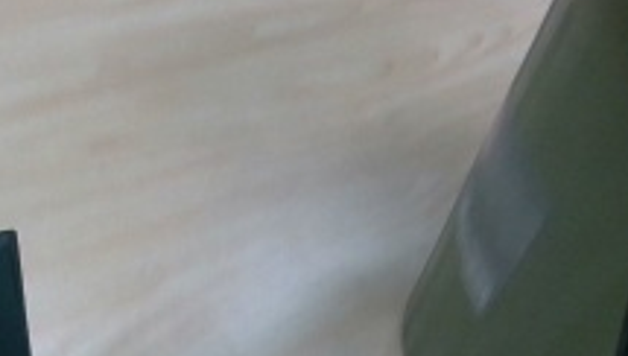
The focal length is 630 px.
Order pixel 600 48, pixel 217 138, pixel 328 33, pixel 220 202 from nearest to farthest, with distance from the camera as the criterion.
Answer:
1. pixel 600 48
2. pixel 220 202
3. pixel 217 138
4. pixel 328 33

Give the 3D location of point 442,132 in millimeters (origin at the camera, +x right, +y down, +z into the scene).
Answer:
(74, -26, 383)

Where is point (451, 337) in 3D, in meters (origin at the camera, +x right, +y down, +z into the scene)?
(0.050, 0.058, 0.232)

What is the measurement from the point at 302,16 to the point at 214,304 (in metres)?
0.234

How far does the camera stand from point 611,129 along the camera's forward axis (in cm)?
15.8

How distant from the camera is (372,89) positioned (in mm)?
395

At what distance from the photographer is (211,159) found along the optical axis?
1.046ft

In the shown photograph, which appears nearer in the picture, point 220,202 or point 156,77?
point 220,202

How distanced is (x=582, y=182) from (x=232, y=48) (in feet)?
0.855

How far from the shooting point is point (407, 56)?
0.429m

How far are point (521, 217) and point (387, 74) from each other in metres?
0.232

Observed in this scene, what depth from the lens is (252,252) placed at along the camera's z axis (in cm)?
28.6

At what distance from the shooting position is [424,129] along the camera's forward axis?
0.380 m

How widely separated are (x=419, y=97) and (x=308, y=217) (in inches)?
5.22

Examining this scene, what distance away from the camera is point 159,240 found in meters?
0.276

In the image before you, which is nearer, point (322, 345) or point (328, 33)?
point (322, 345)

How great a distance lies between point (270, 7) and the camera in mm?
426
